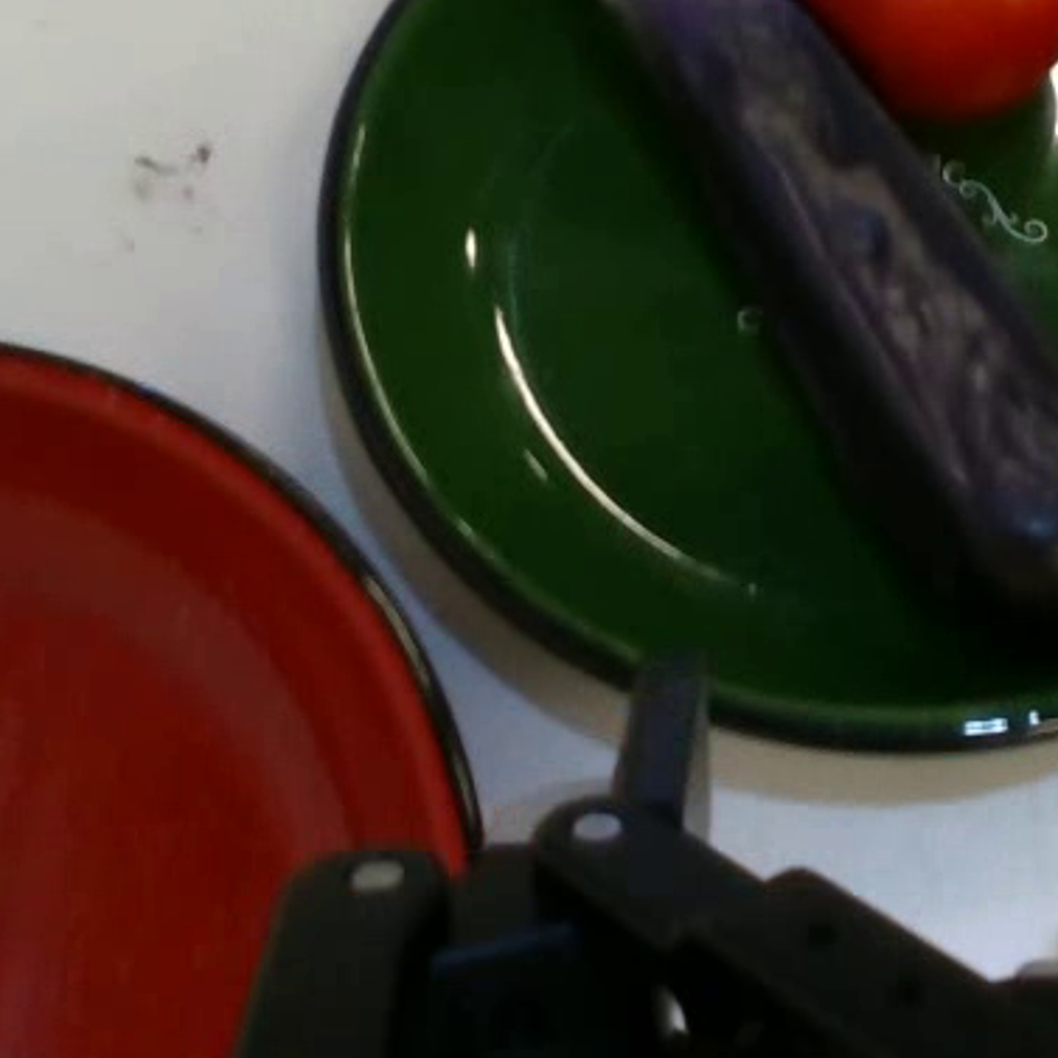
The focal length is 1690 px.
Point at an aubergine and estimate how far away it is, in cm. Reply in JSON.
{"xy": [941, 394], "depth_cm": 31.3}
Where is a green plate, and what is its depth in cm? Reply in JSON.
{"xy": [579, 413], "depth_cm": 35.2}
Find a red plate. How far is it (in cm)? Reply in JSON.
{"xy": [150, 694], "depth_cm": 32.2}
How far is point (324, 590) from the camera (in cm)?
30.4
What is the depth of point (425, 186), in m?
0.353
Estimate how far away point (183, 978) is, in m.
0.304
